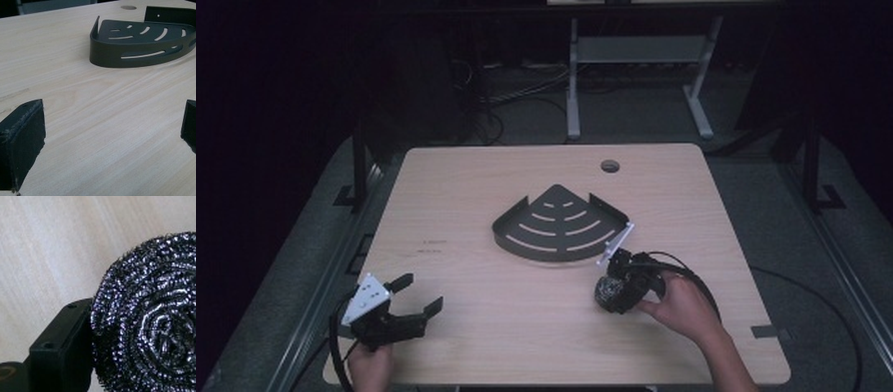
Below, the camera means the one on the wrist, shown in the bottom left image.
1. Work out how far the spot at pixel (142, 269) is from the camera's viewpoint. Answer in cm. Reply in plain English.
That's 7.1 cm.
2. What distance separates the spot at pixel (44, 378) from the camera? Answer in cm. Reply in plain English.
6.8 cm.
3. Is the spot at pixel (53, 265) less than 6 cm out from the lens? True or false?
false
